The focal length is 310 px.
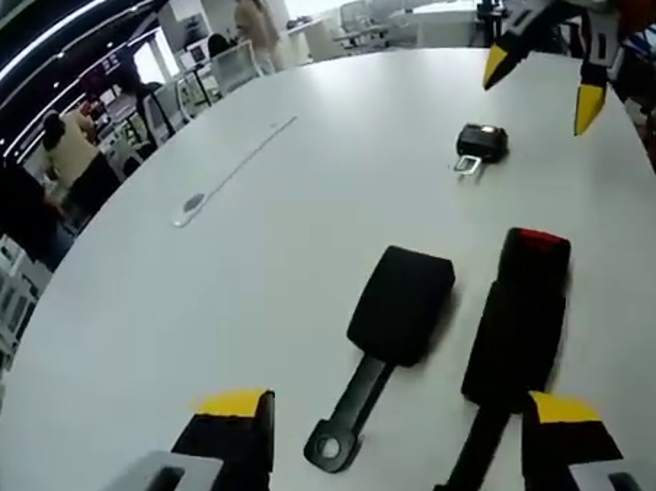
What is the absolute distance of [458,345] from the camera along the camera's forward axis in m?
0.184

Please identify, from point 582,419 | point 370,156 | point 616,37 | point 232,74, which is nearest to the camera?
point 582,419

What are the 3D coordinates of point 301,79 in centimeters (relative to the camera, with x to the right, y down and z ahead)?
(-8.9, -44.2, 74.8)

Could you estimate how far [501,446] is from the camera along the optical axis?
131 millimetres

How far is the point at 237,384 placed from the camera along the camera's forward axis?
223 mm

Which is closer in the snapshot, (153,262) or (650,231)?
(650,231)

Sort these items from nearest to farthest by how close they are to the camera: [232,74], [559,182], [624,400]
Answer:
[624,400], [559,182], [232,74]

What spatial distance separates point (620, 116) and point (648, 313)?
0.347 meters

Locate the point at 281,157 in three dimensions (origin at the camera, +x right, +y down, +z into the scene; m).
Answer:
(-0.071, -0.127, 0.439)

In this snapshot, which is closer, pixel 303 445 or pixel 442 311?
pixel 303 445

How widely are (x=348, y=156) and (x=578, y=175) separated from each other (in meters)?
0.273

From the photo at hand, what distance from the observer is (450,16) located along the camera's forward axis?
1637 millimetres

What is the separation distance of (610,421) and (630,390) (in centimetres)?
2.7

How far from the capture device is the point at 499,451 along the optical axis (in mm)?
130

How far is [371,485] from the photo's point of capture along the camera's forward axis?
14.4 cm

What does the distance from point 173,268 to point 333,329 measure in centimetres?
23.9

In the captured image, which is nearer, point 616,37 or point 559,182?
point 616,37

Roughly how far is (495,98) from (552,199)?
0.812ft

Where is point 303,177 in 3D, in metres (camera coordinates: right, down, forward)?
(-0.032, -0.083, 0.378)

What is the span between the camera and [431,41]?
1.867 metres

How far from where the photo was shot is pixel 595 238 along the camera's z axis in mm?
187

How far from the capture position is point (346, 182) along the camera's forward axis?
0.341m

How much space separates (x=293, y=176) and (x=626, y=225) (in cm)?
37.8
